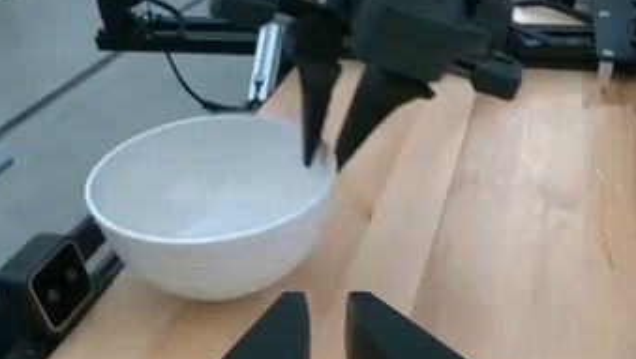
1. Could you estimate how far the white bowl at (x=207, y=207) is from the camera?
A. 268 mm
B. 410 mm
B
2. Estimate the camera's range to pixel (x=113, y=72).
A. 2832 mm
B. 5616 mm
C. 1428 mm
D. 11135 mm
A
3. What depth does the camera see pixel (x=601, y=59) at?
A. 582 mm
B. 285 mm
A
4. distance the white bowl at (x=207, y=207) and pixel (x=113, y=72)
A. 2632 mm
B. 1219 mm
A
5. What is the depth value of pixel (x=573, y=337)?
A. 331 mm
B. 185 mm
A
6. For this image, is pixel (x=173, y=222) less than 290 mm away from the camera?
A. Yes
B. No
B
